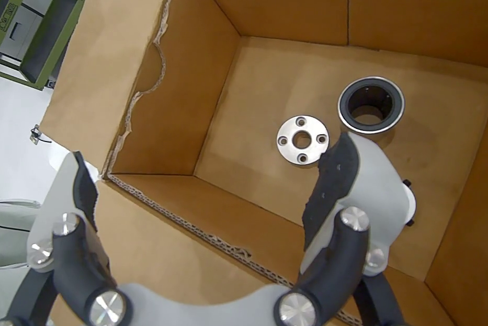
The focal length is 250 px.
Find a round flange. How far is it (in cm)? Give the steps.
Location: (302, 140)
Endpoints: (286, 159), (318, 120)
Apparent span = sqrt((318 - 286)**2 + (159 - 120)**2) = 50 px
Actual span ~ 5.7 cm
Depth = focal length * actual span / apparent span = 250 * 5.7 / 50 = 28.5 cm
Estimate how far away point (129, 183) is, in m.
0.234
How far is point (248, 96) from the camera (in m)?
0.342
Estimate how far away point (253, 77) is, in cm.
34.2
